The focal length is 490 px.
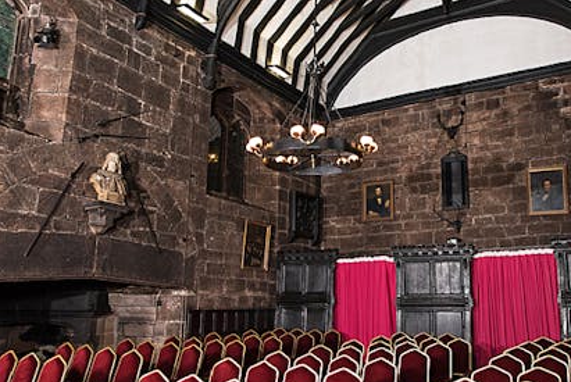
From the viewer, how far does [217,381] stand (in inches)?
172

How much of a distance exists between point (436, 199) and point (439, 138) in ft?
4.66

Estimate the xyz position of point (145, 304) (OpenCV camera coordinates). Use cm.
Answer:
(-226, 187, 820)

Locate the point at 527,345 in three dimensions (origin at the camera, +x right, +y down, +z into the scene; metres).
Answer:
(3.07, 1.96, 5.88)

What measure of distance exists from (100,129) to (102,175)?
2.40 feet

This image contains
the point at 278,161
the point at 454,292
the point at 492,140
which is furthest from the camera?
the point at 492,140

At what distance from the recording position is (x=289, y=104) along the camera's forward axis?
1135cm

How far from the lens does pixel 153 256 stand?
7.65 metres

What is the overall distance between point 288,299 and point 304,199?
8.08 feet

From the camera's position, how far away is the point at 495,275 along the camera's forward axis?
8199 mm

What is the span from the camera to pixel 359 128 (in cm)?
1208

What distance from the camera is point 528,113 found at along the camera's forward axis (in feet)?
32.2

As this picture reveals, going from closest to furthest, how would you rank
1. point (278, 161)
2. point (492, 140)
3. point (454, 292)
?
point (278, 161) < point (454, 292) < point (492, 140)

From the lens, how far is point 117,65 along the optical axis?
7.58 m

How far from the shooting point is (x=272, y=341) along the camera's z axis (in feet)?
22.4

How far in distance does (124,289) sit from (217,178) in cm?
284

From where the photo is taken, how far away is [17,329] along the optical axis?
28.9ft

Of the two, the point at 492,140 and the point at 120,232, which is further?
the point at 492,140

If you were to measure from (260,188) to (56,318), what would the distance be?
4.46m

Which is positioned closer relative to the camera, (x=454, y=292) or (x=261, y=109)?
(x=454, y=292)

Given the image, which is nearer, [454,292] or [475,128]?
[454,292]

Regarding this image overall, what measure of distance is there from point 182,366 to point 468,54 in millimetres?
8995

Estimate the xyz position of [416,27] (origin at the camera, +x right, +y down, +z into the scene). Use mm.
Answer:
(3119, -3883, 11523)
